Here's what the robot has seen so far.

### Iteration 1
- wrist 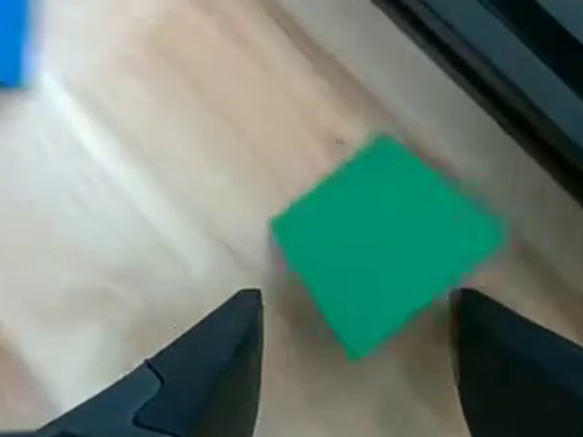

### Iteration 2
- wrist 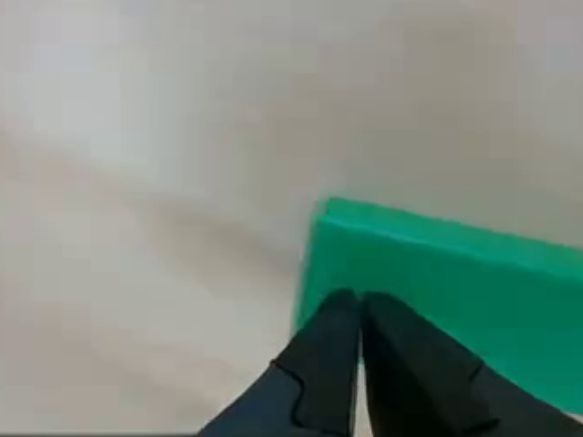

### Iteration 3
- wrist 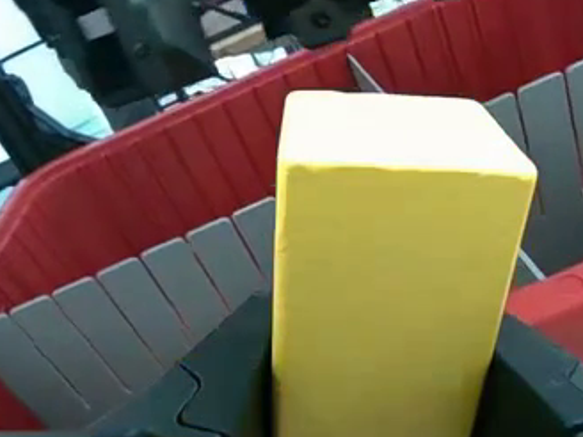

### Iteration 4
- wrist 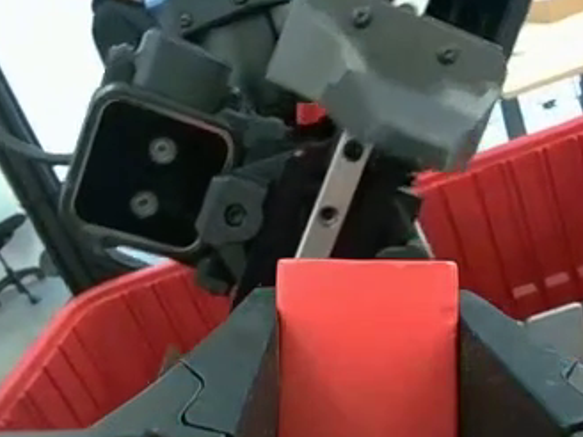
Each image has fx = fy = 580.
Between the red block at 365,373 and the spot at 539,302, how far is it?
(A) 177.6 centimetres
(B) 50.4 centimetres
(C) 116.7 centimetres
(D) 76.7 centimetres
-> (B)
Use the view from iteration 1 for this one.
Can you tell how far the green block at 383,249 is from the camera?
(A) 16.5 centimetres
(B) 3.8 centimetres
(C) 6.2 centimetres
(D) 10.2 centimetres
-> (D)
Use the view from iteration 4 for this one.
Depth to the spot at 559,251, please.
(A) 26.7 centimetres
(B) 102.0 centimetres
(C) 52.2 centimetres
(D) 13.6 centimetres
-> (C)
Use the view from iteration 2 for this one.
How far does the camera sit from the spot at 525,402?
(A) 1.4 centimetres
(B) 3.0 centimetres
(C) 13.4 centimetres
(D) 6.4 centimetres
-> (D)
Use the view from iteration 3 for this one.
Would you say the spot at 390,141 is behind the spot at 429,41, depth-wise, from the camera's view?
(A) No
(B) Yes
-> (A)
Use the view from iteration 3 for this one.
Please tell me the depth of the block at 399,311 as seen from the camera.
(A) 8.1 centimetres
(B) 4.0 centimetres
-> (A)
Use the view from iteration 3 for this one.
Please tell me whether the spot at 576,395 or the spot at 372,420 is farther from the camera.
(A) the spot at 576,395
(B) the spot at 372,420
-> (B)
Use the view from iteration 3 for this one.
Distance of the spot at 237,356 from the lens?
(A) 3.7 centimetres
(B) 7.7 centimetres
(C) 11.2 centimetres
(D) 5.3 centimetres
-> (B)
